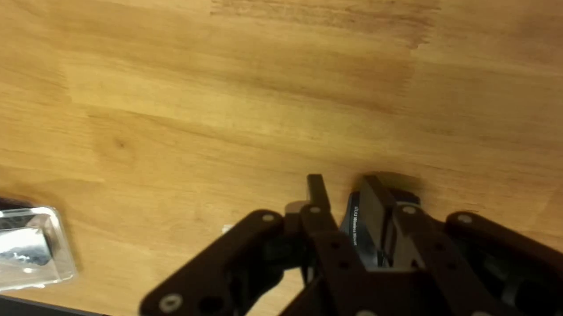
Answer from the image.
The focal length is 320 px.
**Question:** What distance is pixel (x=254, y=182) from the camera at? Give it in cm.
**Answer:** 27.5 cm.

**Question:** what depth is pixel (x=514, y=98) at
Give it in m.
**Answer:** 0.212 m.

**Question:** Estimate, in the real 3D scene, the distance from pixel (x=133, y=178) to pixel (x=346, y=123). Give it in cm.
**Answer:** 19.1 cm.

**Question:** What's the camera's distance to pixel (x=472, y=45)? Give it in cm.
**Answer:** 19.9 cm.

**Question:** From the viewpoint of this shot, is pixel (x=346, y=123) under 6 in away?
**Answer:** No.

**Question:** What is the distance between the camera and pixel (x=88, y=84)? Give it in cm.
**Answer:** 24.6 cm.

